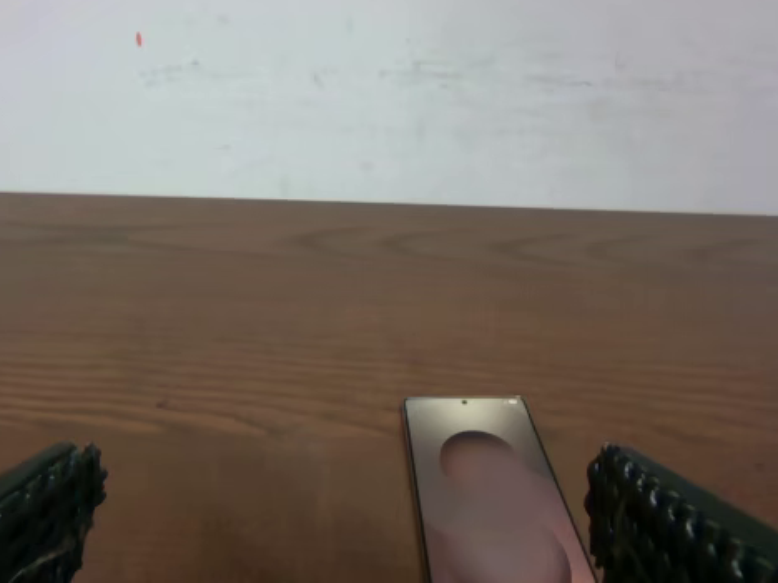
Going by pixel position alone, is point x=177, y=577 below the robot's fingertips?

yes

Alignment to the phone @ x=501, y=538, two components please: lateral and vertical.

right 77 millimeters, down 155 millimeters

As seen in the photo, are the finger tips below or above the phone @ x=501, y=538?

above

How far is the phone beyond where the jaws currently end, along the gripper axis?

about 111 millimeters

